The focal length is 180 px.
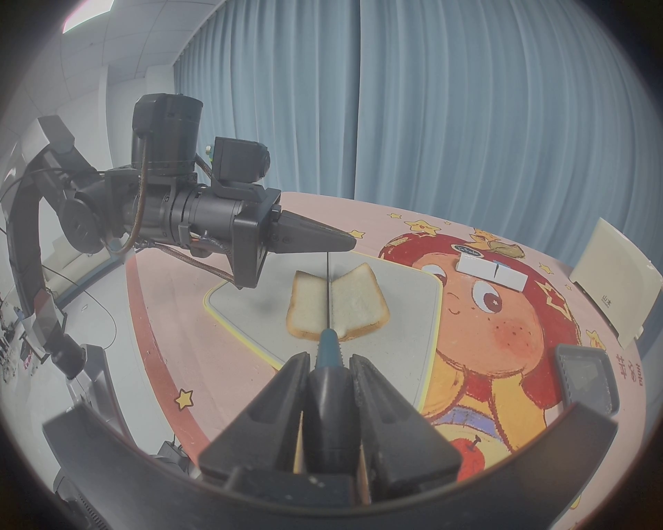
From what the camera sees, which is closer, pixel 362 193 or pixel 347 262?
pixel 347 262

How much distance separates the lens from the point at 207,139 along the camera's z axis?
1.511 meters

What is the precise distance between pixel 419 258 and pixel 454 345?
0.154 m

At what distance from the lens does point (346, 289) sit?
18.5 cm

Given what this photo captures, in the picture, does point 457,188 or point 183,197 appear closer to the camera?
point 183,197

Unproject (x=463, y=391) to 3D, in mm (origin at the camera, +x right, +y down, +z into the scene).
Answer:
(110, 105, 107)

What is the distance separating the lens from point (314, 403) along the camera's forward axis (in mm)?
64

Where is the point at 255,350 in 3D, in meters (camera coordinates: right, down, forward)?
(-0.068, 0.078, 0.147)

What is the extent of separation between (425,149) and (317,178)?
661 millimetres

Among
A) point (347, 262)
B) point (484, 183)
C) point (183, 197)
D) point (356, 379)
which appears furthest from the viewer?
point (484, 183)

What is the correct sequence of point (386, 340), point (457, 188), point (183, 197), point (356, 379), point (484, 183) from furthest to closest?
point (457, 188) > point (484, 183) > point (386, 340) > point (183, 197) > point (356, 379)

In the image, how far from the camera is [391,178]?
859 mm

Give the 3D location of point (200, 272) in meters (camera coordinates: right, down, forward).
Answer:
(-0.201, 0.012, 0.243)

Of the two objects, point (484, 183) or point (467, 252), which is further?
point (484, 183)

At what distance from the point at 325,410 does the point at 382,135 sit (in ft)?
3.489

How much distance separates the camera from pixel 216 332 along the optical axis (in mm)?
161

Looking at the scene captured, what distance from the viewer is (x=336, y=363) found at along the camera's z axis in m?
0.079

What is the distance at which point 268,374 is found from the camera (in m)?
0.130

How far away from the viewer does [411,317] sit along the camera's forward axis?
0.173m

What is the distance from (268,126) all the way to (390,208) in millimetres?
1252

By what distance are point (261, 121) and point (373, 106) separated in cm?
89.8

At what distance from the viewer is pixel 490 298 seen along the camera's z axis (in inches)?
7.45

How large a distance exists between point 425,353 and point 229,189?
0.676 feet
